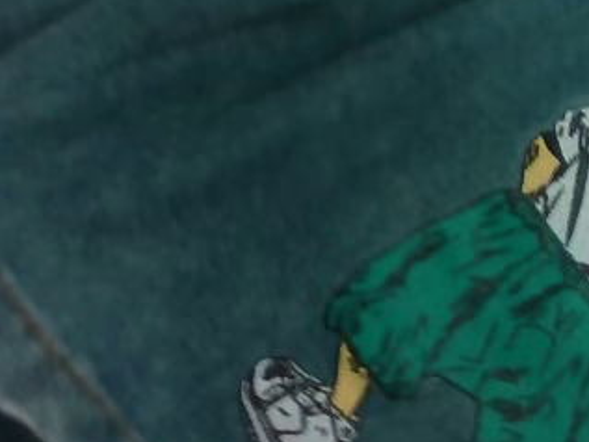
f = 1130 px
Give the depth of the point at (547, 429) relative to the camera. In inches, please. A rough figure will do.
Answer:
9 in.
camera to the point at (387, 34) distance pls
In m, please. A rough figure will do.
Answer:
0.25 m.
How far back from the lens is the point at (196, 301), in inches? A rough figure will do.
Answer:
9 in.
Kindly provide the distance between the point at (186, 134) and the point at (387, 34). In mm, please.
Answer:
55 mm.
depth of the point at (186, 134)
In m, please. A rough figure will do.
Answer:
0.23 m.
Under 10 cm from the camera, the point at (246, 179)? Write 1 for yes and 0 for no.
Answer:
0
